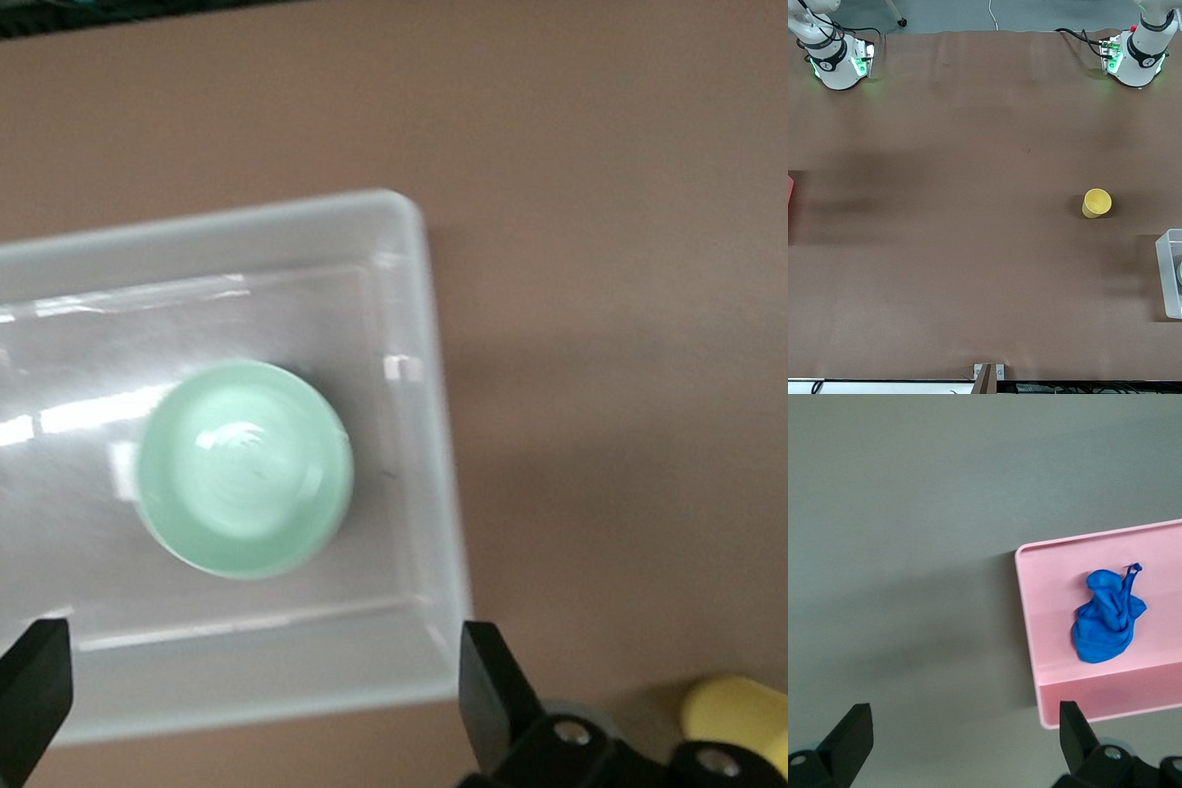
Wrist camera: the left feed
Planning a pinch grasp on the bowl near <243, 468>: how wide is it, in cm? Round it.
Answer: My estimate is 13 centimetres.
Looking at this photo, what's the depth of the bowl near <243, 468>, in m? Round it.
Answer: Estimated at 0.41 metres.
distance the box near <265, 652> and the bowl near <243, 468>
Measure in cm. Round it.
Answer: Around 11 centimetres.
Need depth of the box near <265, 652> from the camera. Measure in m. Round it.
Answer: It's about 0.38 metres away.
